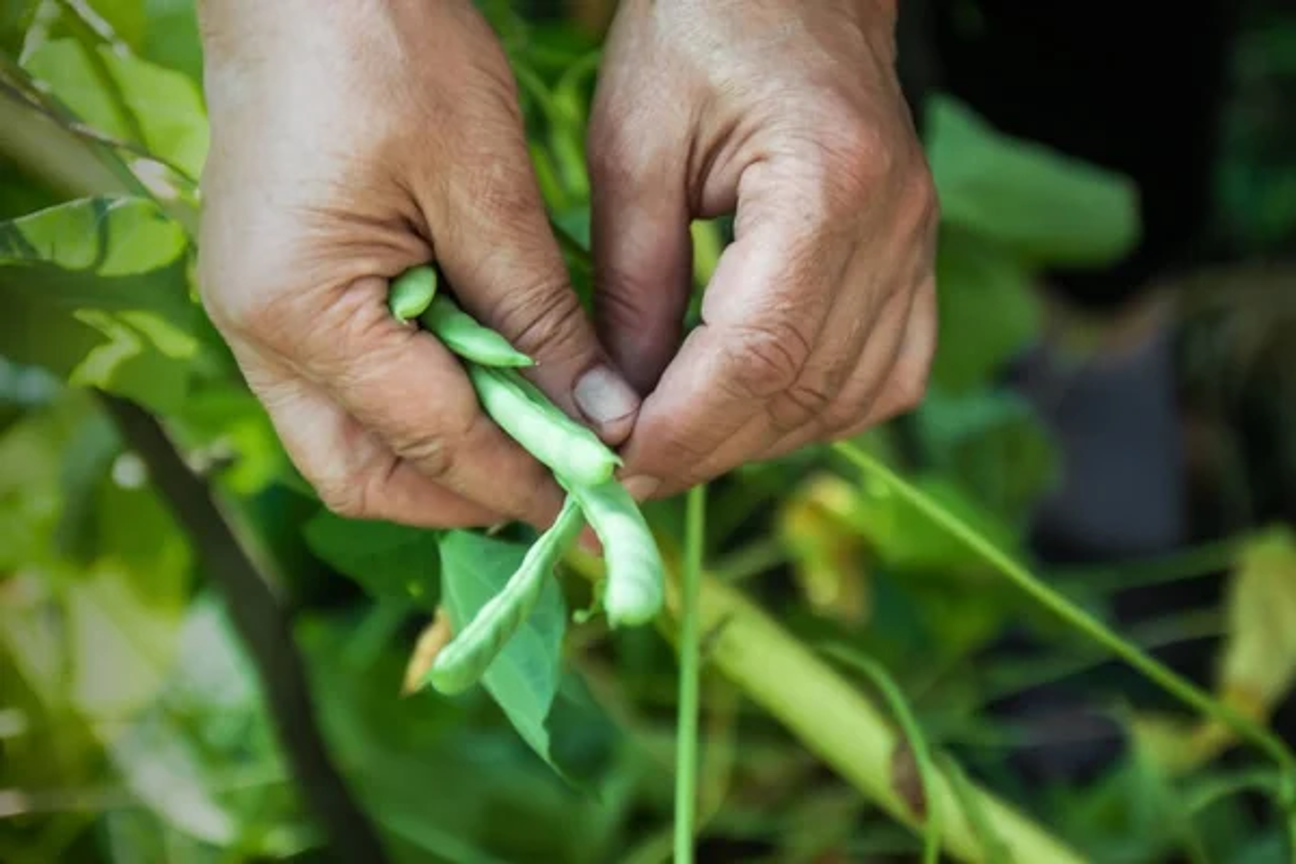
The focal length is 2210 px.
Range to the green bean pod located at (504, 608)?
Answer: 43.0cm
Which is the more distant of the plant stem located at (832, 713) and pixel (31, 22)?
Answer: The plant stem located at (832, 713)
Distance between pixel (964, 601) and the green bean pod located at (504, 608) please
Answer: 45.3cm
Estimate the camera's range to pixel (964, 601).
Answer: 85.6cm
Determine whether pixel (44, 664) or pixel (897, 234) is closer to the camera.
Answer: Pixel (897, 234)
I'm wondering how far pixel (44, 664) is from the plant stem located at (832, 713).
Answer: 28.9cm
